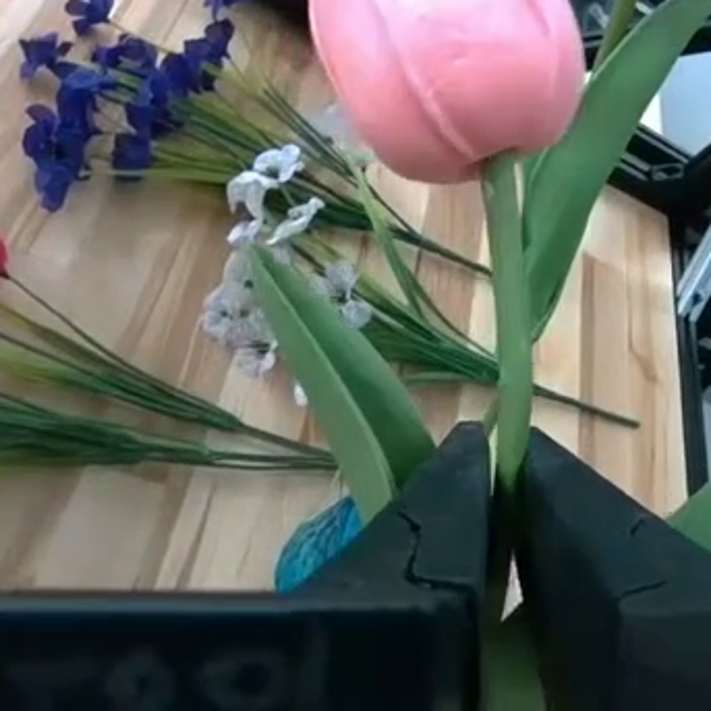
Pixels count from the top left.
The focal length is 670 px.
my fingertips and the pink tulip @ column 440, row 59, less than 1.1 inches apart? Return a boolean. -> False
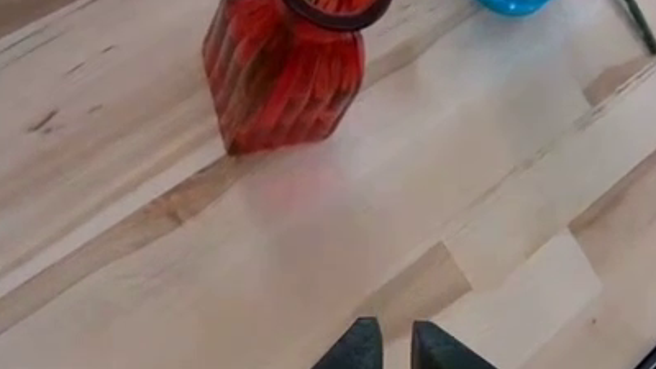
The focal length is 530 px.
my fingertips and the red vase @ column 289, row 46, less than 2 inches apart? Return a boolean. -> False
